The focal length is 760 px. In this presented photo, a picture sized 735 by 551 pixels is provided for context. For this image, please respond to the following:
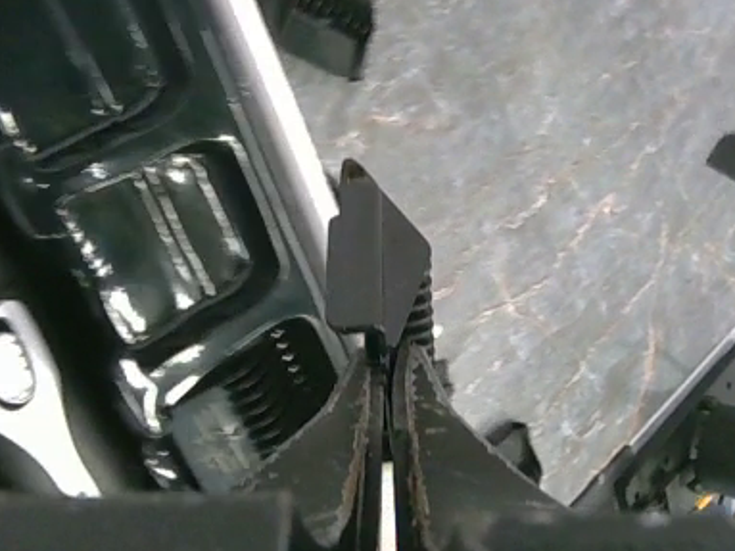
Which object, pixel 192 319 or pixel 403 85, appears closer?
pixel 192 319

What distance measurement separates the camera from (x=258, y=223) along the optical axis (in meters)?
0.23

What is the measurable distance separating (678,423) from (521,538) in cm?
52.2

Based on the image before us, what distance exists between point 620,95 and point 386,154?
19.7 cm

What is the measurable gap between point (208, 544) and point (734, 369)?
60.2 cm

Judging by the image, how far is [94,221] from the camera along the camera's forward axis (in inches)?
7.86

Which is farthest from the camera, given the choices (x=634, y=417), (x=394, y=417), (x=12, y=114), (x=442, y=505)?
(x=634, y=417)

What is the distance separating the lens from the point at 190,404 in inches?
8.80

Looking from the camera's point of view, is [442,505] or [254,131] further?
[254,131]

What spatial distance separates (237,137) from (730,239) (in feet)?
1.53

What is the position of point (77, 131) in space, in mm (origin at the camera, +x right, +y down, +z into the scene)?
(-76, -38, 199)

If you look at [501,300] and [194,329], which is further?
[501,300]

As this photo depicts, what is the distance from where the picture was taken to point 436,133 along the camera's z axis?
0.35 metres

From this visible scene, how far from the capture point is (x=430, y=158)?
34.7 centimetres

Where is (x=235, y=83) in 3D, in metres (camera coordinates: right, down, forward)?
(-0.037, -0.054, 0.213)

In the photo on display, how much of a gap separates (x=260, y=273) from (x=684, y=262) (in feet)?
1.25

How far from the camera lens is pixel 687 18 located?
1.635 feet

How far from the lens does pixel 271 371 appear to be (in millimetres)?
235

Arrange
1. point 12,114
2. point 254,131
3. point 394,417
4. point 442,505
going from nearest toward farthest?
point 442,505 → point 394,417 → point 12,114 → point 254,131

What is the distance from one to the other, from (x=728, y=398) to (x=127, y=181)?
0.50m

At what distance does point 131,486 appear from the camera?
0.22m

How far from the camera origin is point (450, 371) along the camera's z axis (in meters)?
0.36

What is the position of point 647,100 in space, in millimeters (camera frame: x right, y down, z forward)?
(178, -111, 469)
